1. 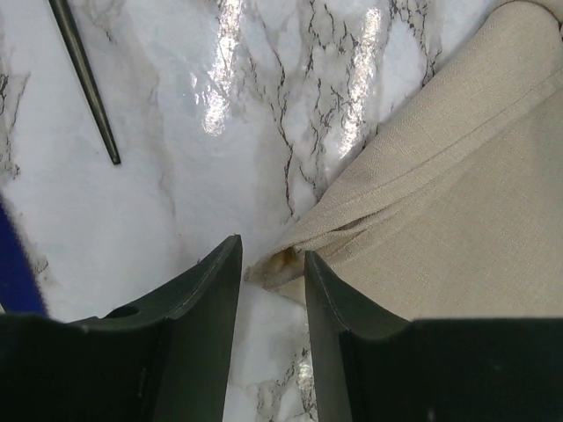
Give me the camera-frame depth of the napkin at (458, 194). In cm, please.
20.5 centimeters.
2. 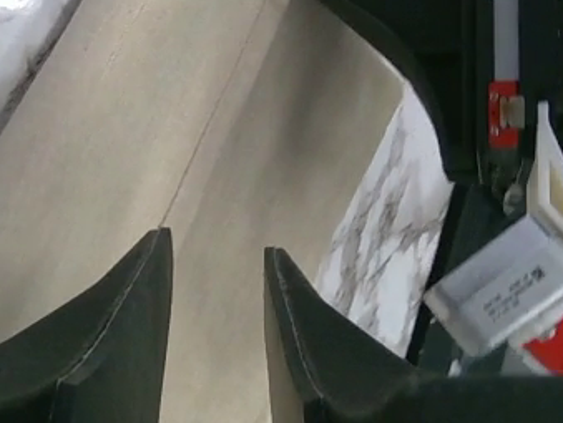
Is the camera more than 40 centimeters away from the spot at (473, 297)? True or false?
False.
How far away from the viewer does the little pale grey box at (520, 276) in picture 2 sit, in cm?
19.0 centimeters.
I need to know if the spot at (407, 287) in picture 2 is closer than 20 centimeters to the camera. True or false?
False.
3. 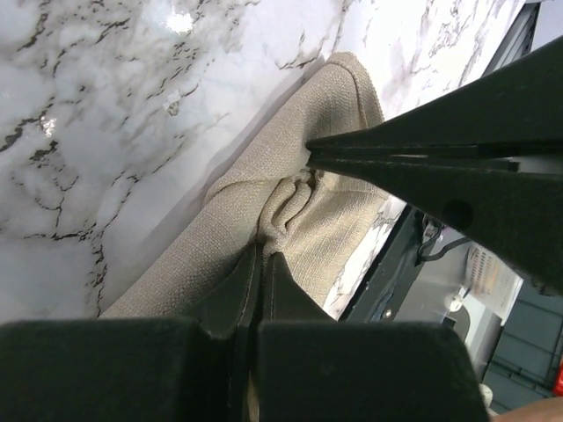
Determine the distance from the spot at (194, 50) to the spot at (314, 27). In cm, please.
6.3 centimeters.
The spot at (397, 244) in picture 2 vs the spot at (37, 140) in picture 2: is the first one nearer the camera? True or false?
False.
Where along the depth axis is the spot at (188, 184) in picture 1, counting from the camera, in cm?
17.6 centimeters.
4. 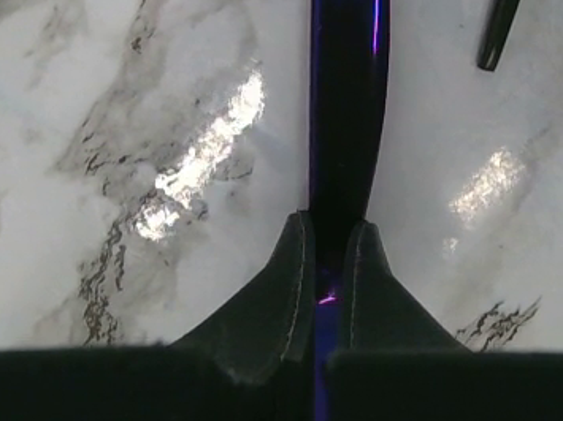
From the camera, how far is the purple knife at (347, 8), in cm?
12.7 centimeters.
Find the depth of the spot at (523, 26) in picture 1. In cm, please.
19.6 centimeters.
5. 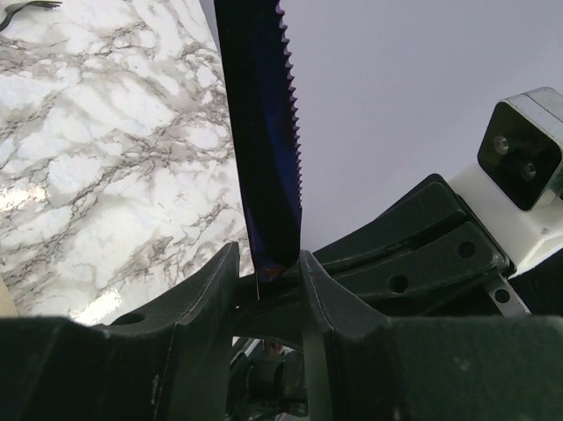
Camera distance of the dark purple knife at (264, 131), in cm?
9.2 centimeters.
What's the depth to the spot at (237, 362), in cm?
56.2 centimeters.
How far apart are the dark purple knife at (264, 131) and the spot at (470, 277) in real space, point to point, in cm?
11.5 centimeters.
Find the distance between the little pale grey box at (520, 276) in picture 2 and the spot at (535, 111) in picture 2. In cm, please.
4.7 centimeters.
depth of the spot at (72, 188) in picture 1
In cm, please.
16.6 centimeters.
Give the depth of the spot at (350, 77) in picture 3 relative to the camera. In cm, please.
14.4 centimeters.
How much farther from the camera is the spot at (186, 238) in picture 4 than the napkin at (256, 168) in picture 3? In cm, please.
3.4 centimeters.
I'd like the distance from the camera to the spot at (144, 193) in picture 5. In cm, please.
47.0 centimeters.
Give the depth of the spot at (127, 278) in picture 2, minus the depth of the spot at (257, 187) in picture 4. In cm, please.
-3.7 centimeters.
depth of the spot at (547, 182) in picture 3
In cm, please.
6.4 centimeters.
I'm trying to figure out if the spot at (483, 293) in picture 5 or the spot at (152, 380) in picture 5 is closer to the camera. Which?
The spot at (152, 380) in picture 5.
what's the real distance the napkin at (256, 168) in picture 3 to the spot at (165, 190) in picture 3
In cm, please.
3.3 centimeters.
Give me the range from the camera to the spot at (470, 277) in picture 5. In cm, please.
15.0 centimeters.
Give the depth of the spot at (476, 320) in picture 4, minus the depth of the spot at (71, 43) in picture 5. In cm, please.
-25.6 centimeters.
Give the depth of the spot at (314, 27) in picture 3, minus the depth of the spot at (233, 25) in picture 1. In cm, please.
-2.8 centimeters.
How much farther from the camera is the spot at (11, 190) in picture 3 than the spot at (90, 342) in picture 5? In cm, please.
4.0 centimeters.
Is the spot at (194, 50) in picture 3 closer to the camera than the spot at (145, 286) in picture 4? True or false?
True.
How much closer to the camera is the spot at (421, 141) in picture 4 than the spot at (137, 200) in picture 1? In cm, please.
2.9 centimeters.
